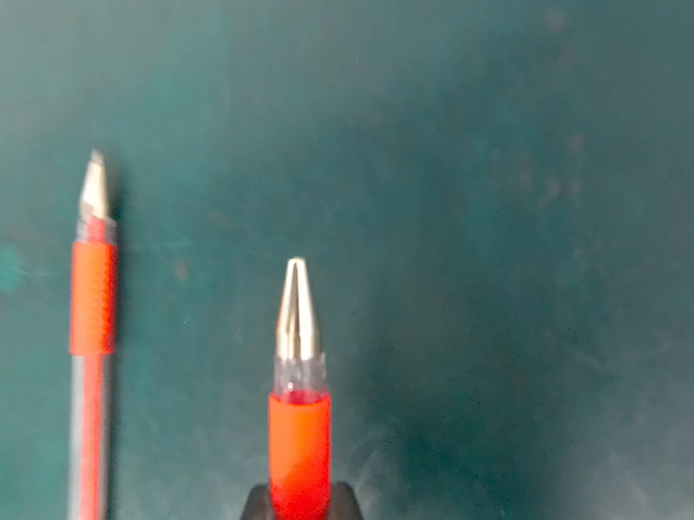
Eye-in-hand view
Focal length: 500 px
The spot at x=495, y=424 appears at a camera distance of 0.117 metres.
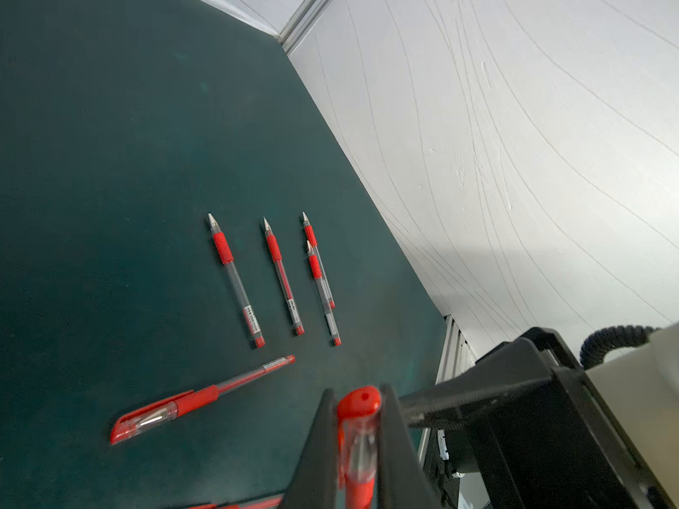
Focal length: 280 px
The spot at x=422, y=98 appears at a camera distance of 0.577 metres.
